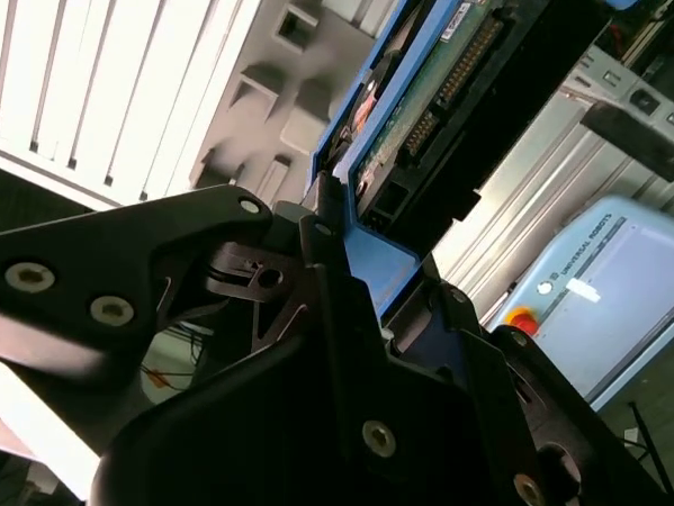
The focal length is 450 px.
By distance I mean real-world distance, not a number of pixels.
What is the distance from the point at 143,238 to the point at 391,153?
8.1cm

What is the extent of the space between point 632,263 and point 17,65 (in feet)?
2.202

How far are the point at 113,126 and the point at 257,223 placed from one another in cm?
42.1

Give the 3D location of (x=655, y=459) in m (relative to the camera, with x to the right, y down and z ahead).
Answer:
(1.241, 0.805, 1.719)

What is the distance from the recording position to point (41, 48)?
1.364 ft

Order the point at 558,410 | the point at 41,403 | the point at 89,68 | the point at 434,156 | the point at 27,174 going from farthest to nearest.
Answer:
the point at 27,174
the point at 89,68
the point at 434,156
the point at 558,410
the point at 41,403

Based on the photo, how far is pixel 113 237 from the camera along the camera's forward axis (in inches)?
3.26

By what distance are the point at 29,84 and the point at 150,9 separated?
0.148m

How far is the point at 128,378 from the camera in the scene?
70 mm

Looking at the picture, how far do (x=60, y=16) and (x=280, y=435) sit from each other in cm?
48.0

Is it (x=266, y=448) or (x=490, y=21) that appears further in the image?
(x=490, y=21)

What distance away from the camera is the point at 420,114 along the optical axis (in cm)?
12.9

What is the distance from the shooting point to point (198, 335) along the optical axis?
1.395 metres

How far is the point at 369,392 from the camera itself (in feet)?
0.247

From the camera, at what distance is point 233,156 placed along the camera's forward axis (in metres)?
0.459

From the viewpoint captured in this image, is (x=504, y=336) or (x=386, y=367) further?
(x=504, y=336)

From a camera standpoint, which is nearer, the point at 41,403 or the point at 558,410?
the point at 41,403

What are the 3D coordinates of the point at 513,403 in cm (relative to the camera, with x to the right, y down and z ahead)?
(3.6, 3.1, 9.1)

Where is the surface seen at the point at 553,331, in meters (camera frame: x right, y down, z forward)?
(0.263, 0.095, 0.539)

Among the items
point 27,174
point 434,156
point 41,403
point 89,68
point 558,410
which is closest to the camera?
point 41,403

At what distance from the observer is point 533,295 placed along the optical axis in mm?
505

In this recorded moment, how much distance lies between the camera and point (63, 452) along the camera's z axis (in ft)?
0.215

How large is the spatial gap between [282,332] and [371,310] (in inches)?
0.85
